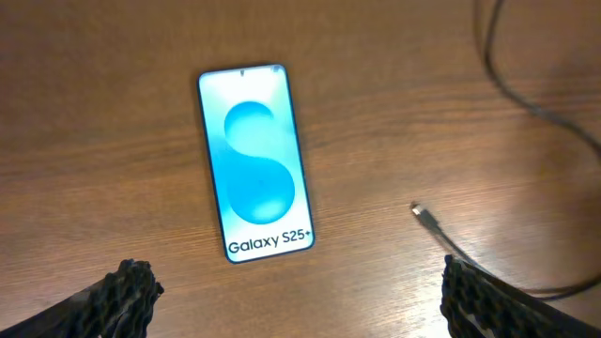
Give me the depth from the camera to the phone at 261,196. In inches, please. I'd say 9.9 inches.
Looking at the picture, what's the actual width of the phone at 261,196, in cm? Something like 7.3 centimeters.
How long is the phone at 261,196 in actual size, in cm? Probably 15.8 centimeters.
